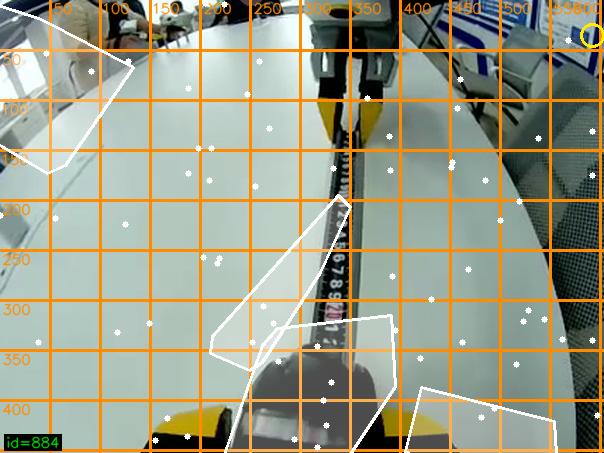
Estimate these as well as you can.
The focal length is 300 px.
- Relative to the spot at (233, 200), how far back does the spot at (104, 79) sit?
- 766 mm.
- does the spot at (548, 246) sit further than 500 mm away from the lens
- Nope.
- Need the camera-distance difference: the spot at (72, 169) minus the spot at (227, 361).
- 230 mm.
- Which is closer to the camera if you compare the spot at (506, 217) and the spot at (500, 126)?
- The spot at (506, 217).
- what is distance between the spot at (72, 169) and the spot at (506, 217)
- 608 mm.
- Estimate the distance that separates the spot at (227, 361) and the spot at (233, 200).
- 148 mm.
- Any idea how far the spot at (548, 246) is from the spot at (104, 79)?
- 1575 mm.
